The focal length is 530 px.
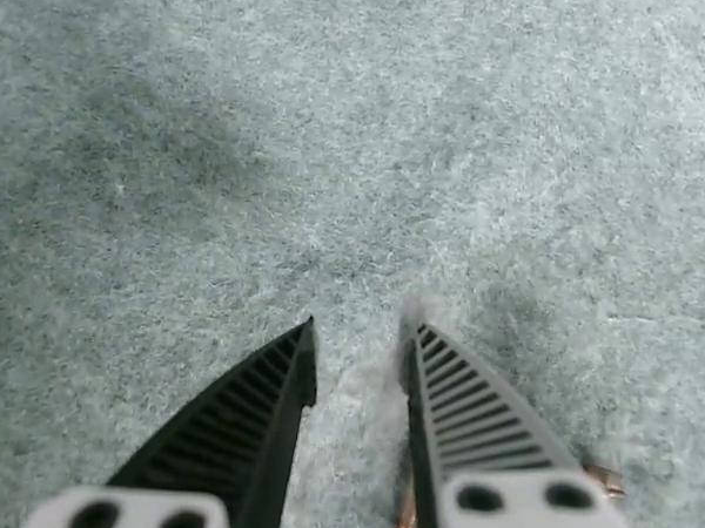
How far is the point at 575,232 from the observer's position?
266mm

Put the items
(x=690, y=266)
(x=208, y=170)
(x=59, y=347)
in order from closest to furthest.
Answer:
(x=59, y=347) → (x=208, y=170) → (x=690, y=266)

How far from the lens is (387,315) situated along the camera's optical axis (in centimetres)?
23.7

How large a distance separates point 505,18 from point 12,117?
251 mm

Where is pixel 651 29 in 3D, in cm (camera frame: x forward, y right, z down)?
(30.7, 17.3, -13.5)

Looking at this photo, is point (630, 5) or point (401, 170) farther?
point (630, 5)

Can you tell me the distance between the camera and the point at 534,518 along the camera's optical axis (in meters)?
0.07

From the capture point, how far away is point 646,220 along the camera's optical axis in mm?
275

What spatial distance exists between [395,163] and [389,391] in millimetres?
108

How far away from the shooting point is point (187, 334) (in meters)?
0.22

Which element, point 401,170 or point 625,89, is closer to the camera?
point 401,170

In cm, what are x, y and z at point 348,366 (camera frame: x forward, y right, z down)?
(22.9, -0.2, 4.4)

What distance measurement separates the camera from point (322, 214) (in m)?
0.24

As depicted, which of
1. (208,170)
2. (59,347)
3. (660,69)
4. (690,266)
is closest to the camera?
(59,347)

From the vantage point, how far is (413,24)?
28.0 centimetres

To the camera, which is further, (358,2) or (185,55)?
(358,2)

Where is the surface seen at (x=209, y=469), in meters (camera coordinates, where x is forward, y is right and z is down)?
(0.086, -0.023, 0.033)

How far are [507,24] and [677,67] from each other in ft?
0.34

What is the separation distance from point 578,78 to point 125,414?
0.914 feet

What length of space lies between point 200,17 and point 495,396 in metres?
0.24

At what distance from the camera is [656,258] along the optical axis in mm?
271

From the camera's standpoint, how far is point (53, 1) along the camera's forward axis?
24.9 cm

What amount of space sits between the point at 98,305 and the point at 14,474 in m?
0.07
